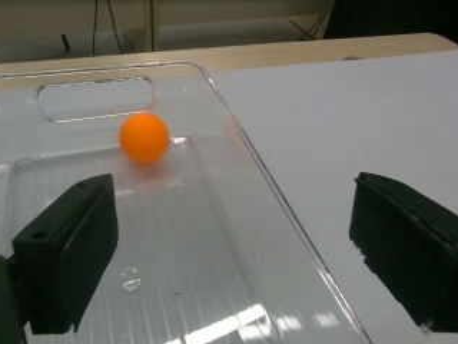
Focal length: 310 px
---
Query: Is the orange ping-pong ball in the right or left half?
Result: left
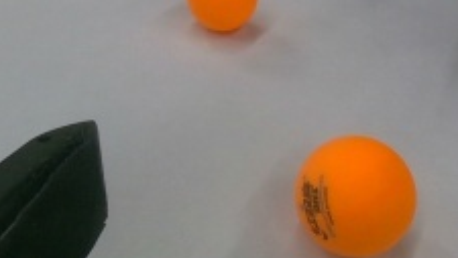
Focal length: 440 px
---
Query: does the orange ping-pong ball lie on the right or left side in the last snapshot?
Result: right
